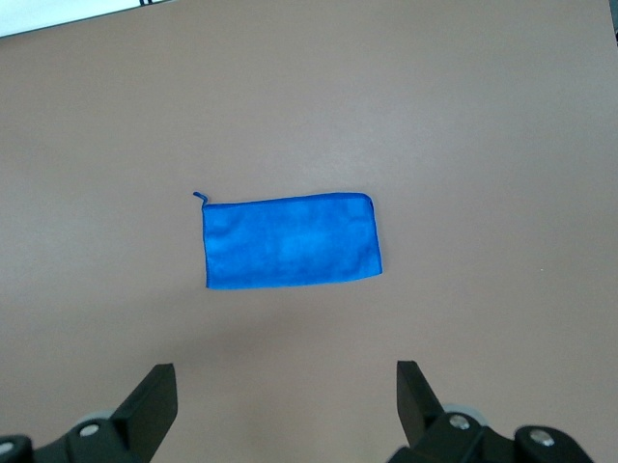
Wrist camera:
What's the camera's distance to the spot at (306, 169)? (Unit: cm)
63.5 cm.
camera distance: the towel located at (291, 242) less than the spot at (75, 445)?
No.
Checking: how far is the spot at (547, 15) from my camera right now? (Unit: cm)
61.9 cm.
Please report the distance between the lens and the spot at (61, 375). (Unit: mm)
652 mm.
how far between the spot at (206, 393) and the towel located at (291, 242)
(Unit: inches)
12.1 in.
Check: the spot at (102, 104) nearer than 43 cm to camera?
No.
